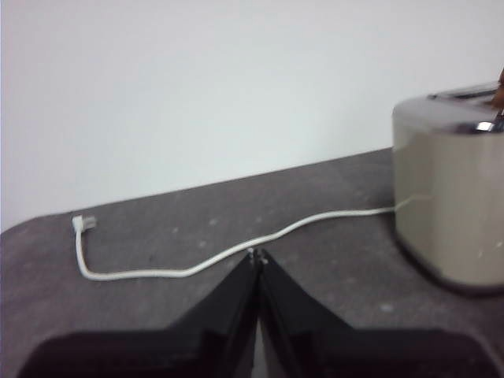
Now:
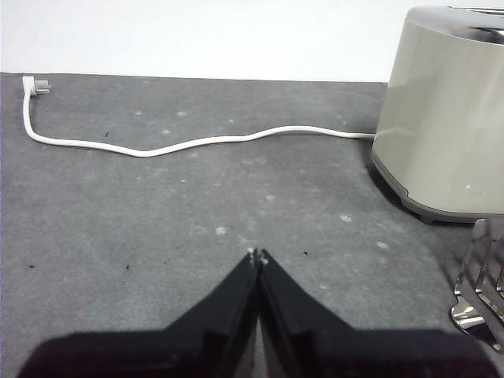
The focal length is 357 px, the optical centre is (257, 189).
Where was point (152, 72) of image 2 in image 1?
[181, 185]
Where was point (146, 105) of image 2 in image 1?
[181, 221]
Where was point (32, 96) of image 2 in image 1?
[82, 234]
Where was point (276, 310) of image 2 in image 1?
on the gripper
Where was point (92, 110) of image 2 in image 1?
[135, 236]
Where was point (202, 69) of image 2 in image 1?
[225, 173]
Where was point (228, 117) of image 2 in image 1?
[256, 216]
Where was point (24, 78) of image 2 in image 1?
[74, 218]
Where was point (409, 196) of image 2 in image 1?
[443, 273]
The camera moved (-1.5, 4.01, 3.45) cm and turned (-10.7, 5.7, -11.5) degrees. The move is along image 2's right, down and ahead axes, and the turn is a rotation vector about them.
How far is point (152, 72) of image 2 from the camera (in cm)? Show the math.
Same point in image 1: (181, 185)
Lens distortion: small
Without the rotation = (181, 185) rotated by (10.7, -5.7, 11.5) degrees = (150, 97)
Shift in y = 97 - 72 = 25 px
Pixels from centre = 97 - 189 = -92 px
Depth = (focal length * move down - pixels from centre * move ahead) / shift = (357 * 4.01 - (-92) * 3.45) / 25 = (1431.57 - (-317.4)) / 25 = 1748.97 / 25 = 70.0 cm
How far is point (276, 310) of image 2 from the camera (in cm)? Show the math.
Same point in image 1: it moves with the camera, so can't triangulate
Estimated depth ~ 8.8 cm
